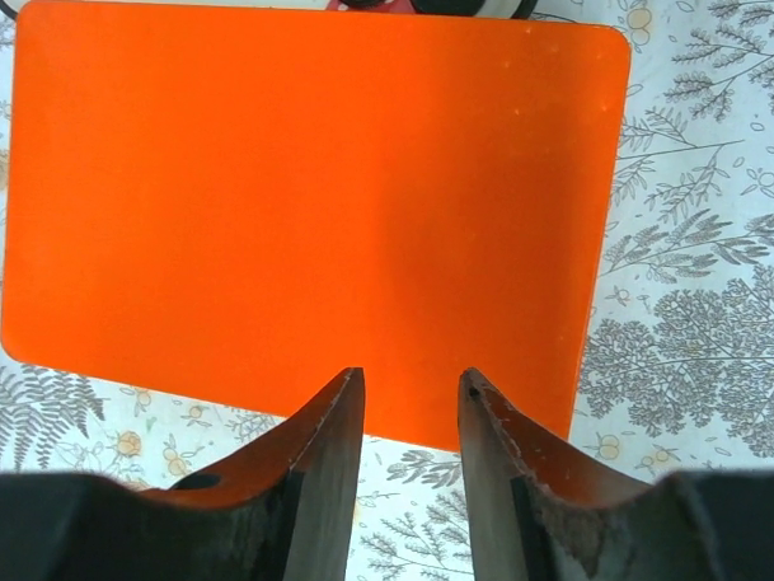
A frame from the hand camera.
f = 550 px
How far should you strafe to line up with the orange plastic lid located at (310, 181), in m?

Left by 0.049 metres.

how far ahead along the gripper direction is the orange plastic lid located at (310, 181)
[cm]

13.8 centimetres.

